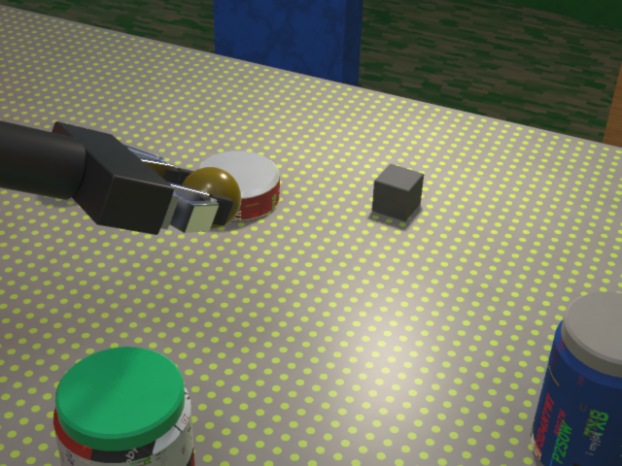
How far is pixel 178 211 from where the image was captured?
633 millimetres

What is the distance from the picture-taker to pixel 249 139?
1060 mm

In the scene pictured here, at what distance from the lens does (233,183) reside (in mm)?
696

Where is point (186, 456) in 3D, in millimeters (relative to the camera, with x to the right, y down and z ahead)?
(-81, 145, 614)

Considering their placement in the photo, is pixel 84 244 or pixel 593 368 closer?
pixel 593 368

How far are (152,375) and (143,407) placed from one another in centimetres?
2.8

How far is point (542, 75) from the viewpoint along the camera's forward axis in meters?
3.188

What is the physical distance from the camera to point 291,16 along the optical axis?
2.541m

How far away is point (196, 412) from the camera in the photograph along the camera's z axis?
0.726 metres

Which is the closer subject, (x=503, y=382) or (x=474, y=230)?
(x=503, y=382)

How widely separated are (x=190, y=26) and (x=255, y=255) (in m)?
2.679

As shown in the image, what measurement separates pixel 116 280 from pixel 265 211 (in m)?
0.166

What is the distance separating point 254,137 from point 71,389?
0.519 meters

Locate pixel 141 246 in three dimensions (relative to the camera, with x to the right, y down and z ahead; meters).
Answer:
(-0.160, 0.012, 0.894)

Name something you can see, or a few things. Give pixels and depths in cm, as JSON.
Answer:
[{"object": "jar", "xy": [123, 411], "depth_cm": 58.2}]

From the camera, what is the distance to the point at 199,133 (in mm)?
1067

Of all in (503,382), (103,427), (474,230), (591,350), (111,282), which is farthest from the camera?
(474,230)

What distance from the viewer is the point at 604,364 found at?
0.609 metres
